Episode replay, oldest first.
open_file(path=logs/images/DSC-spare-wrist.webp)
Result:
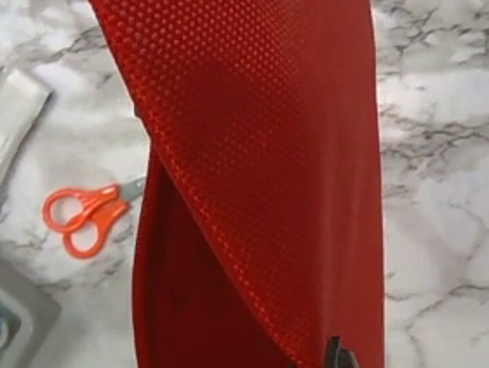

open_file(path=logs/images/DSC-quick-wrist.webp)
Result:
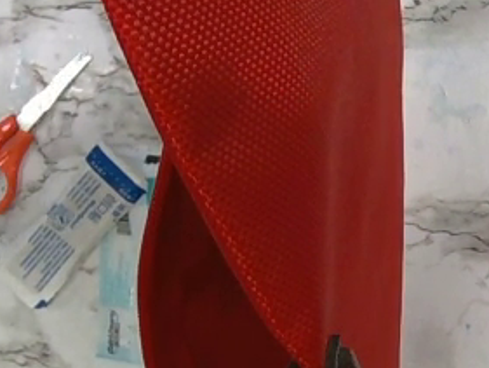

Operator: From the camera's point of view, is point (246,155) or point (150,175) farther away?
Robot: point (150,175)
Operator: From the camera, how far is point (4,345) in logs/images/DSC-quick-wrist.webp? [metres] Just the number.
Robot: 0.348
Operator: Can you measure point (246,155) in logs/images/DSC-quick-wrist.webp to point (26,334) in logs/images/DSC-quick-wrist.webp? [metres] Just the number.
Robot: 0.270
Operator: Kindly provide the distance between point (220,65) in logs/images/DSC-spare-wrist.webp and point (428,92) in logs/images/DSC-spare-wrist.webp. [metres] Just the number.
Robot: 0.242
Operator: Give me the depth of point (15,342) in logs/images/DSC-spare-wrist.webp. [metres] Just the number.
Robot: 0.377
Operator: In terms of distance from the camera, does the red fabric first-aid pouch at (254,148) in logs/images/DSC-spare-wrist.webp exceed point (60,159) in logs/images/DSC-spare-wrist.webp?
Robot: no
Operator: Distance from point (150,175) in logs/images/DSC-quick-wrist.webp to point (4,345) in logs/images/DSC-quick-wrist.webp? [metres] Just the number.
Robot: 0.115
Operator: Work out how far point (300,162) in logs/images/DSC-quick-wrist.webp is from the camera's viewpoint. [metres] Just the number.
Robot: 0.115
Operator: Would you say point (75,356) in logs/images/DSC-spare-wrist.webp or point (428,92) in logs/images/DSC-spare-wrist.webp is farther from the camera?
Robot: point (75,356) in logs/images/DSC-spare-wrist.webp
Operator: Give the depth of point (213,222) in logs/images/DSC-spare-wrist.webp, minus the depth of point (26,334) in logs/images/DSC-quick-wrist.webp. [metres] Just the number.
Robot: -0.239
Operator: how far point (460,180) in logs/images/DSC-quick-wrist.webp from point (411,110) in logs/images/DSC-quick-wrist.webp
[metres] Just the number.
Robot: 0.036
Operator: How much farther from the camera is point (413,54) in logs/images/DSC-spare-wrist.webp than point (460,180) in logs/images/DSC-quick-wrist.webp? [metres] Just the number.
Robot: 0.046
